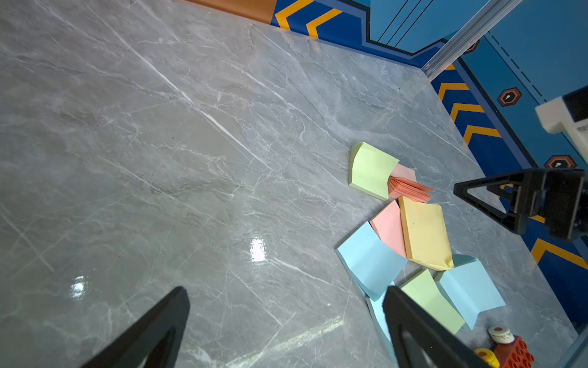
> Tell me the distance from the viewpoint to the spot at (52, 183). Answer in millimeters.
202 mm.
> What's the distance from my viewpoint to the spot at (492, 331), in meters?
0.331 m.
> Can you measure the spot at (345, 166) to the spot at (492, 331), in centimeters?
34.0 cm.
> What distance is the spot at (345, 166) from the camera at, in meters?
0.366 m.
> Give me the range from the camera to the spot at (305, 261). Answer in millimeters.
268 mm.
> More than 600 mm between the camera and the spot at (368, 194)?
No.
